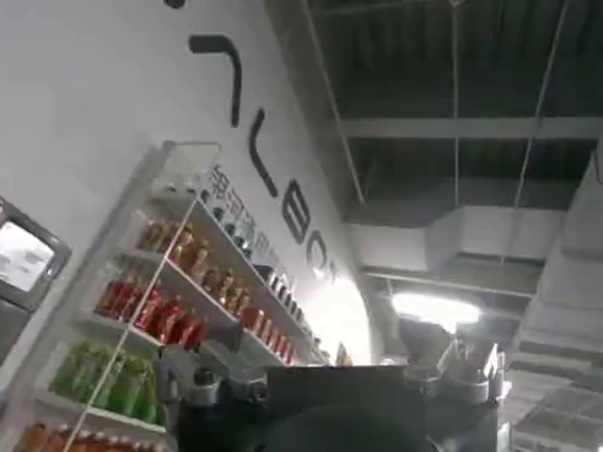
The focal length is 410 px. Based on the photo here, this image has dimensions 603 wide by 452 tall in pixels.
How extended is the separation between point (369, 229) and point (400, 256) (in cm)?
71.3

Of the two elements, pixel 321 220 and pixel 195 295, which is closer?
pixel 195 295

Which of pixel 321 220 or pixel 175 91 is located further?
pixel 321 220

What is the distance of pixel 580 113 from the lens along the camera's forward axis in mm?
3506

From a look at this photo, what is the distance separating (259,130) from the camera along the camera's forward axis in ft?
10.560

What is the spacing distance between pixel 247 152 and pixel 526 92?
2.707 metres

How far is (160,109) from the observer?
2258 mm

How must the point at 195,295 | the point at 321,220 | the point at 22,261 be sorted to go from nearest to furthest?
the point at 22,261 < the point at 195,295 < the point at 321,220

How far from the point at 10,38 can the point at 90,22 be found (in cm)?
37.5

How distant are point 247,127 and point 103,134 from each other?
4.194 feet

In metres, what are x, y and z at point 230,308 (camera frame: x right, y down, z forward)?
(-0.440, 0.513, 2.512)

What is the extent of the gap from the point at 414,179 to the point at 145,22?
4229 millimetres

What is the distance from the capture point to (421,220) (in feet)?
17.002

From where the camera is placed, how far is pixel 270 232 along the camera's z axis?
356.8cm

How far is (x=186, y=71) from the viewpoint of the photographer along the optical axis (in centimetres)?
241.0

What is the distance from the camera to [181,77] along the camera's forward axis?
2.372 metres

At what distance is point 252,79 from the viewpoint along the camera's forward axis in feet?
10.018

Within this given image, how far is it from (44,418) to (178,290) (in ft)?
2.541

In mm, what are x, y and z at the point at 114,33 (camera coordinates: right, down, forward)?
(-884, -908, 1937)

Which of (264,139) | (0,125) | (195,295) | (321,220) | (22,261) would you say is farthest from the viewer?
(321,220)

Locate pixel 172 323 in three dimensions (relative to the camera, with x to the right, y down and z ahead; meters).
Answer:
(-0.672, 0.509, 2.111)

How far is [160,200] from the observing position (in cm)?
207.8

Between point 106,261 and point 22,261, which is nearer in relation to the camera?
point 22,261
